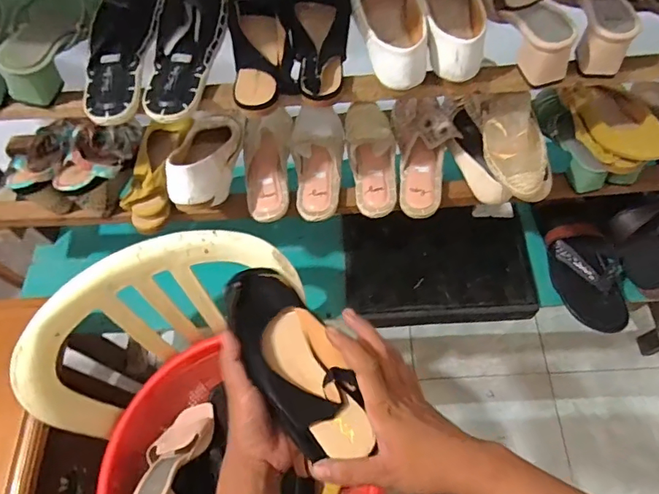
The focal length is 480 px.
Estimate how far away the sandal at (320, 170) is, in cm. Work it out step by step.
Endpoints: (318, 106), (314, 222)
Real size ≈ 19.1 cm
Apparent size = √((318 - 314)² + (222 - 106)²) = 116 px
Distance from the camera = focal length · real size / apparent size = 480 · 19.1 / 116 = 79.0 cm
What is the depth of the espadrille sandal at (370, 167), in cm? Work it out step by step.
Endpoints: (366, 102), (380, 217)
Real size ≈ 19.2 cm
Apparent size = √((380 - 366)² + (217 - 102)²) = 116 px
Distance from the camera = focal length · real size / apparent size = 480 · 19.2 / 116 = 79.4 cm
